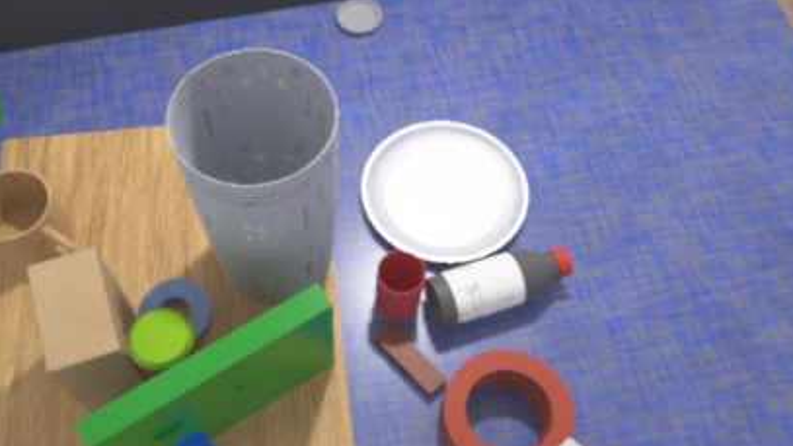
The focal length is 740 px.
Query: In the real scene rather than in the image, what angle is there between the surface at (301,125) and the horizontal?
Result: 89°.
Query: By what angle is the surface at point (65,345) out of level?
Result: 0°.
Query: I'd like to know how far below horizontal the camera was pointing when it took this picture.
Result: 60°.
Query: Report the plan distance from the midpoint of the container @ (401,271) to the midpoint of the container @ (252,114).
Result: 5 inches.
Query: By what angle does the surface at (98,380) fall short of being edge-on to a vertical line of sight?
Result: 0°.
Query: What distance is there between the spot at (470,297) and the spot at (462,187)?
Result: 6 inches.
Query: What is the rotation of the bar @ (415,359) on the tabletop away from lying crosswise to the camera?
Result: 46°.
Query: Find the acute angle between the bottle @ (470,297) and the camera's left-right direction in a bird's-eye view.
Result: 21°.
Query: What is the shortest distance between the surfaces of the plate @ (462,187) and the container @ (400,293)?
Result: 1 inch.
